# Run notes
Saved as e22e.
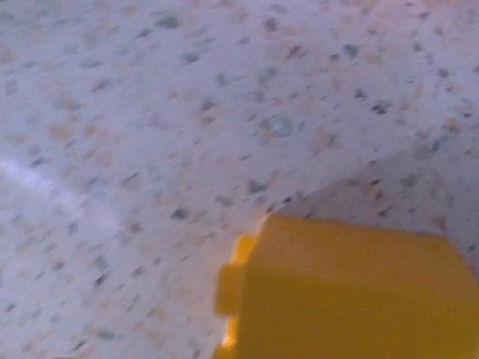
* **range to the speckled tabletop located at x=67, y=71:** 4.4 inches
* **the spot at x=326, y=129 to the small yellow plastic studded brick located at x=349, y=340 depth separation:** 1.0 inches
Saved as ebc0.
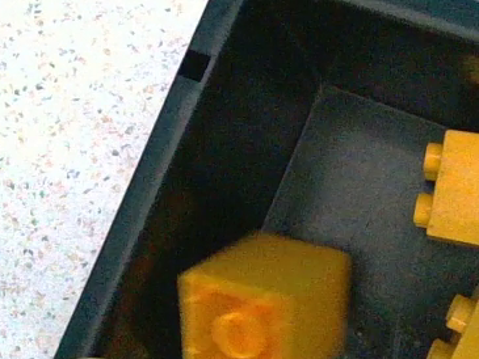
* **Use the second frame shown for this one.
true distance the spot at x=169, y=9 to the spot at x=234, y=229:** 4.2 inches
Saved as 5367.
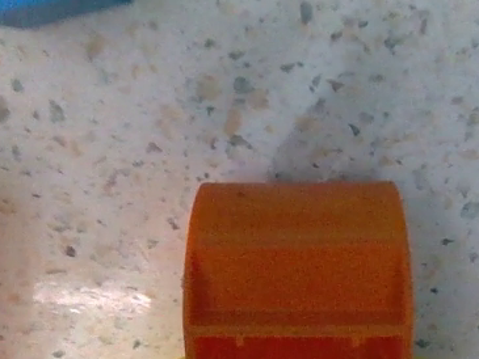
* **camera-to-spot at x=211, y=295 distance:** 2.9 inches
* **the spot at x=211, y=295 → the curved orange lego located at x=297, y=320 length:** 0.5 inches
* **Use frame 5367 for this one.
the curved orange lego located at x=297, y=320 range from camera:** 2.8 inches
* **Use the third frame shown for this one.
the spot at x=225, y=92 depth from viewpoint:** 3.5 inches
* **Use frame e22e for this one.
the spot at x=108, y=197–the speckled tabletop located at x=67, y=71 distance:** 1.1 inches
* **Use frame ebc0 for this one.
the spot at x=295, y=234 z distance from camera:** 7.4 inches
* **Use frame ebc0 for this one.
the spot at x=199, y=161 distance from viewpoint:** 5.4 inches
